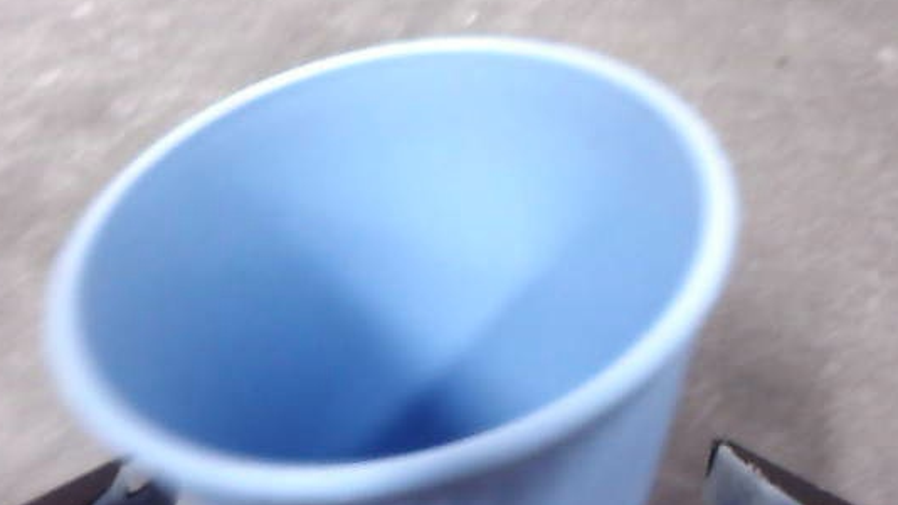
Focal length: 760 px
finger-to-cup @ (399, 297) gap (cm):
3
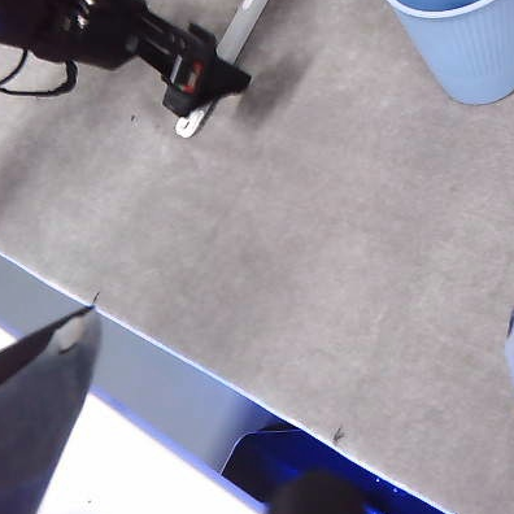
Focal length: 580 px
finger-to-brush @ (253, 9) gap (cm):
40
